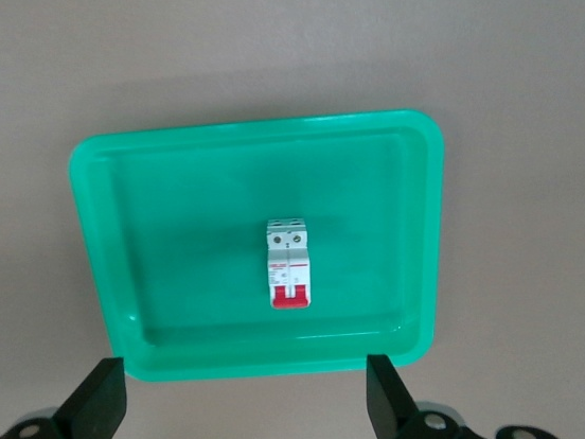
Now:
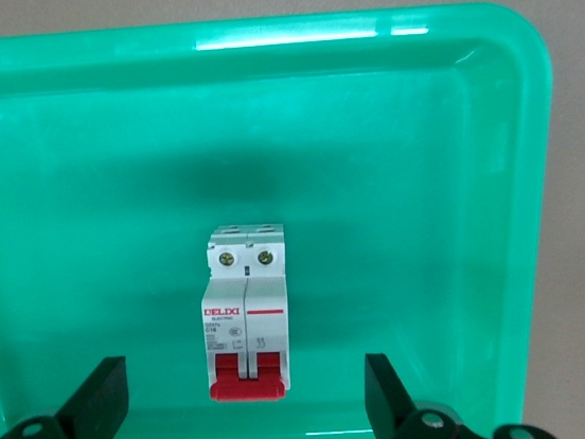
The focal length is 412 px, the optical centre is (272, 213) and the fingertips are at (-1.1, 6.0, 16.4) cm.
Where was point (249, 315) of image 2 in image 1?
[291, 267]
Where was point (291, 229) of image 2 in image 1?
[308, 221]
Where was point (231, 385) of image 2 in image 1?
[282, 300]
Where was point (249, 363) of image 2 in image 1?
[291, 290]
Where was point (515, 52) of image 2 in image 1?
[424, 134]
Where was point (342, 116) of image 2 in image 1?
[336, 159]
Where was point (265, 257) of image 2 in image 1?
[297, 238]
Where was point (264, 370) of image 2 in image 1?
[298, 293]
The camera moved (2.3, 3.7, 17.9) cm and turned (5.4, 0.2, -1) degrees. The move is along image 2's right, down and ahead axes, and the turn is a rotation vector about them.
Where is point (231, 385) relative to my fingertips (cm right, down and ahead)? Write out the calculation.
Match in image 1: (282, 300)
Lens distortion: small
With the camera's turn undone = (282, 300) rotated by (-5.4, -0.2, 1) degrees = (279, 342)
Disparity in x = 279 - 231 = 48 px
Pixels from centre = 279 - 272 = 7 px
Depth = (focal length * move right - pixels from centre * move ahead) / disparity = (412 * 2.3 - 7 * 17.9) / 48 = (947.6 - 125.3) / 48 = 822.3 / 48 = 17.1 cm
Right of the camera = (x - centre x) * depth / focal length = (231 - 272) * 17.1 / 412 = -1.7 cm
Down from the camera = (y - centre y) * depth / focal length = (385 - 213) * 17.1 / 412 = 7.1 cm
Offset = (right, down, depth) - fingertips = (-1.7, 7.1, 17.1) - (-1.1, 6.0, 16.4) = (-0.6, 1.1, 0.7) cm
If I closed now, would that point be between the fingertips? maybe
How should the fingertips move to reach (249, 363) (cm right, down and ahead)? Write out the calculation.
Match in image 1: (291, 290)
Lens distortion: small
With the camera's turn undone = (291, 290) rotated by (-5.4, -0.2, 1) degrees = (288, 331)
Disparity in x = 288 - 249 = 39 px
Pixels from centre = 288 - 272 = 16 px
Depth = (focal length * move right - pixels from centre * move ahead) / disparity = (412 * 2.3 - 16 * 17.9) / 39 = (947.6 - 286.4) / 39 = 661.2 / 39 = 17.0 cm
Right of the camera = (x - centre x) * depth / focal length = (249 - 272) * 17.0 / 412 = -0.9 cm
Down from the camera = (y - centre y) * depth / focal length = (363 - 213) * 17.0 / 412 = 6.2 cm
Offset = (right, down, depth) - fingertips = (-0.9, 6.2, 17.0) - (-1.1, 6.0, 16.4) = (0.2, 0.2, 0.6) cm
If I closed now, would that point be between the fingertips? maybe
